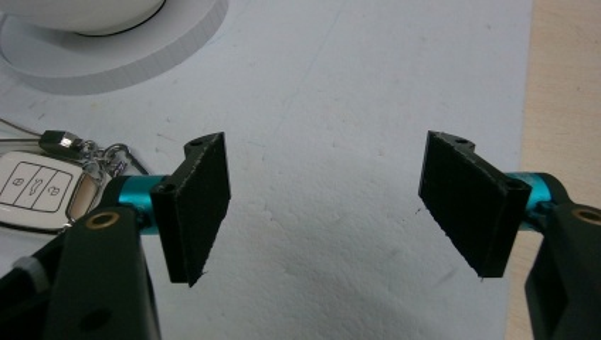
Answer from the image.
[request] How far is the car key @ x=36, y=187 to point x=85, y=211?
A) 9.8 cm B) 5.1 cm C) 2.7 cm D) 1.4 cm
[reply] C) 2.7 cm
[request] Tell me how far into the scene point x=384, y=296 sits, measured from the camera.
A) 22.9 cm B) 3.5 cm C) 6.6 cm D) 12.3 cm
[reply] D) 12.3 cm
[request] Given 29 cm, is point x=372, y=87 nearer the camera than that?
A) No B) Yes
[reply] B) Yes
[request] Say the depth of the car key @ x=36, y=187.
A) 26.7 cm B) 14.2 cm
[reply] B) 14.2 cm
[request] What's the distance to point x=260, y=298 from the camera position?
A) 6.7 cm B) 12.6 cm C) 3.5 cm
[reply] B) 12.6 cm
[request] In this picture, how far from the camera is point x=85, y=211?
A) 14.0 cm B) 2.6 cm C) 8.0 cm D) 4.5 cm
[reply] A) 14.0 cm
